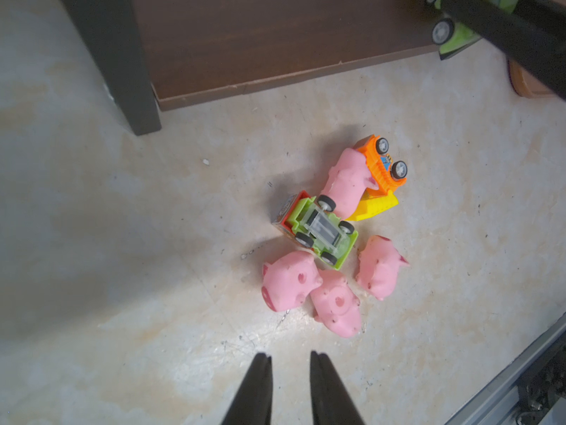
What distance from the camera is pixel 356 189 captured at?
0.537 ft

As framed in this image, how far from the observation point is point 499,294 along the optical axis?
0.290 metres

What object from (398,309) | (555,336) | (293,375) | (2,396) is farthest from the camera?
(555,336)

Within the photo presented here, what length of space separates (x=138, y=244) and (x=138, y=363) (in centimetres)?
6.6

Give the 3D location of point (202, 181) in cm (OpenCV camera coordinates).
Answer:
(-5.1, -1.8, 15.3)

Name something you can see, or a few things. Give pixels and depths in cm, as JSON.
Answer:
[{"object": "overturned green truck", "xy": [319, 231], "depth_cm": 15.1}]

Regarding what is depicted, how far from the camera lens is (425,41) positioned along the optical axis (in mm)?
178

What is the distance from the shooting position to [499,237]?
11.37 inches

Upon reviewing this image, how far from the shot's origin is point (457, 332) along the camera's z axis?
0.847ft

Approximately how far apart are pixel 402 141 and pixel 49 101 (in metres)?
0.252

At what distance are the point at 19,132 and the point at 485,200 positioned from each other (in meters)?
0.399

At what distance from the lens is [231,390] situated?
0.159 metres

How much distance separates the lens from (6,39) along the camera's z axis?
0.116 metres

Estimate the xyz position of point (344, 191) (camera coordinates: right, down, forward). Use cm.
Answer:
(4.2, -1.3, 16.2)

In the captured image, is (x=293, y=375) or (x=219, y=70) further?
(x=293, y=375)

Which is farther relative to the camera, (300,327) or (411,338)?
(411,338)

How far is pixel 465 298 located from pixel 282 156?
0.837 ft

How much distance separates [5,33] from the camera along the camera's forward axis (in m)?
0.116
